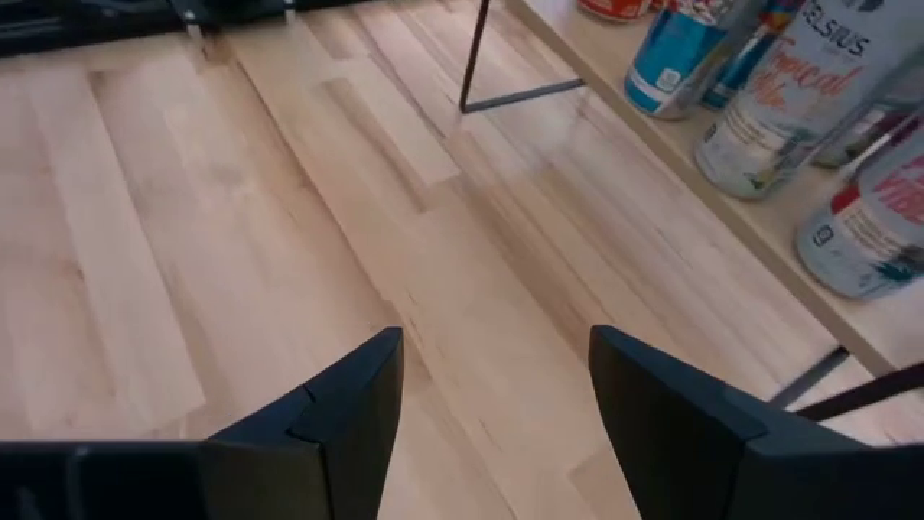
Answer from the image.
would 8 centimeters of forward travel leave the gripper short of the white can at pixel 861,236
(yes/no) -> Yes.
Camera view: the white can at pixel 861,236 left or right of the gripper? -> Right.
